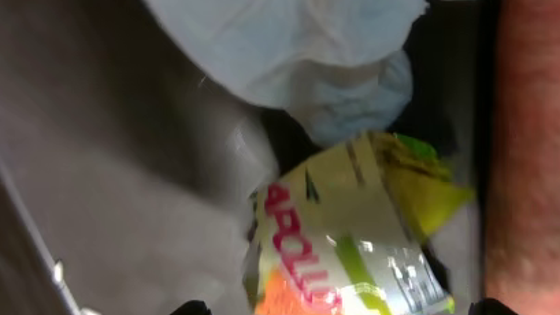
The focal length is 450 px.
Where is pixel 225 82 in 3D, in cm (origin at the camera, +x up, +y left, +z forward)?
(1.3, 0.9, 8.1)

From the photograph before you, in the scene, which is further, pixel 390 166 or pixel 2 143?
pixel 2 143

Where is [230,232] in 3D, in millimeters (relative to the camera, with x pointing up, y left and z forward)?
(-20, 13, 122)

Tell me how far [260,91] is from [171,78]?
0.030m

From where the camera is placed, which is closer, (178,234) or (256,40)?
(256,40)

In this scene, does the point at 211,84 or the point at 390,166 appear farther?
the point at 211,84

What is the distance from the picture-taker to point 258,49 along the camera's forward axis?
77 millimetres

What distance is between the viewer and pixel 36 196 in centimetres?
12.1

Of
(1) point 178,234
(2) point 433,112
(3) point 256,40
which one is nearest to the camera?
(3) point 256,40

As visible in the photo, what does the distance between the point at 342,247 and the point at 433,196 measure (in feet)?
0.069

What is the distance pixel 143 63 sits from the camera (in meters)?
0.103

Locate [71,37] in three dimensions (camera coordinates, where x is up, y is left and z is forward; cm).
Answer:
(2.6, 4.4, 10.2)

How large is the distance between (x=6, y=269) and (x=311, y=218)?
0.095 m

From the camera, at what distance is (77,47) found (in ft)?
0.337

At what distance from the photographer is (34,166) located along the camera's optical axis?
117 mm

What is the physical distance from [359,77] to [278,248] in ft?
0.122

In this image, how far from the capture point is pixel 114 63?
104 mm

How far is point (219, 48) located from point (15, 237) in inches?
3.42

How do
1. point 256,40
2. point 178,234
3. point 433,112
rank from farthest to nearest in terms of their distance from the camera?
point 178,234 > point 433,112 > point 256,40

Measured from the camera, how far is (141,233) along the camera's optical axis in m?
0.124

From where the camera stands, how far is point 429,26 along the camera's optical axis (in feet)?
0.308

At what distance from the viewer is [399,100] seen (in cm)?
10.0
